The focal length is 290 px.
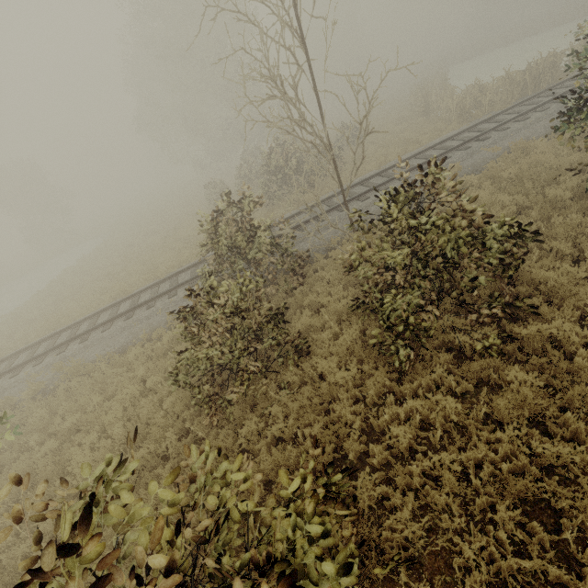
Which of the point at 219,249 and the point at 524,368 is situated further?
the point at 219,249

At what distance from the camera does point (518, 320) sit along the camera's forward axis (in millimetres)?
6246

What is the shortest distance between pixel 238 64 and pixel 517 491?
105ft

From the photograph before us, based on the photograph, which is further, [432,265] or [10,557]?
[10,557]

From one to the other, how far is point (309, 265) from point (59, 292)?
67.5 feet

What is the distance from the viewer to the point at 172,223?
24703mm

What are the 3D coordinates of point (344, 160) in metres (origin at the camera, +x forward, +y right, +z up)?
(20.75, 3.53, 9.43)

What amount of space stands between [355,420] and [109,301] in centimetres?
1480

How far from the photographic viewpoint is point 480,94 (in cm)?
1708

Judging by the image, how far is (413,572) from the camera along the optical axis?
3881 millimetres

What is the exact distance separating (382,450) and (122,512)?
3963mm

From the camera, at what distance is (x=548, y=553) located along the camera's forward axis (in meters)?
3.32

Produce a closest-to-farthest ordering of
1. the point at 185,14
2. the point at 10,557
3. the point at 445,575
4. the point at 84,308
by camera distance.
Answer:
1. the point at 445,575
2. the point at 10,557
3. the point at 84,308
4. the point at 185,14

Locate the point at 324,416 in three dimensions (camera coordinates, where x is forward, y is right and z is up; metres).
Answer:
(6.14, 0.64, -2.56)

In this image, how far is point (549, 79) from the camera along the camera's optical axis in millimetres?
16688

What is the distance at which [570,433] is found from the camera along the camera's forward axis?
4.27 metres

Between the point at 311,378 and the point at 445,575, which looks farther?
the point at 311,378

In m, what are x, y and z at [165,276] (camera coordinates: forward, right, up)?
(15.23, -6.64, 0.93)

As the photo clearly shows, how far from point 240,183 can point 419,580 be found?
24.6m

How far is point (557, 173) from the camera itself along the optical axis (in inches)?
355

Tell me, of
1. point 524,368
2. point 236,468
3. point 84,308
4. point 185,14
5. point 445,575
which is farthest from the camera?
point 185,14
